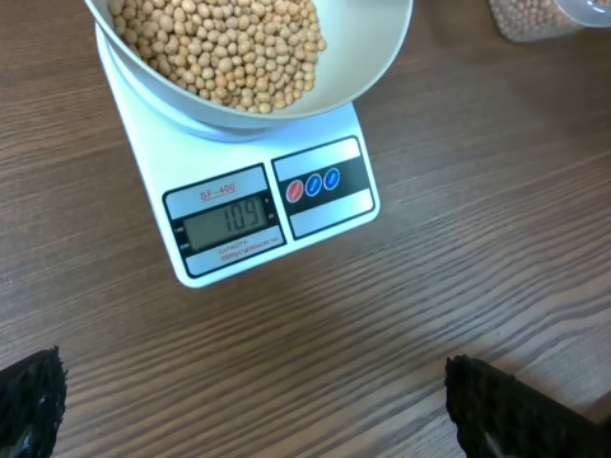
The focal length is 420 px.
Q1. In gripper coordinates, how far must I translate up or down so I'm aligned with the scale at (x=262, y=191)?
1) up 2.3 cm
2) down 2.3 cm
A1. 2

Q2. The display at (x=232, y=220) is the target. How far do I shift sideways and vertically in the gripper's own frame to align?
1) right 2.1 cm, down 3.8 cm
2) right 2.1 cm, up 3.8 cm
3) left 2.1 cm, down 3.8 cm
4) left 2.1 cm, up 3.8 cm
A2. 3

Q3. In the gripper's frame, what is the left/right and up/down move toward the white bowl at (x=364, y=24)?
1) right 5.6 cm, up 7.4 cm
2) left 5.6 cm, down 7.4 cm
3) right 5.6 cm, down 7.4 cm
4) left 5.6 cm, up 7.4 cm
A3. 1

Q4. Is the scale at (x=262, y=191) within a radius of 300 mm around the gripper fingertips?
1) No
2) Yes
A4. 2

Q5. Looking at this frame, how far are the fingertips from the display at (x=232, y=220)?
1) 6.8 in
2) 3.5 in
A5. 1

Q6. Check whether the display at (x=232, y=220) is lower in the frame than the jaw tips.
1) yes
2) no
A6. 2

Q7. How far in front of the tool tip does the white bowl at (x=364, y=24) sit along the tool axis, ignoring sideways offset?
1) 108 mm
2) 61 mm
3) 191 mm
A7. 3

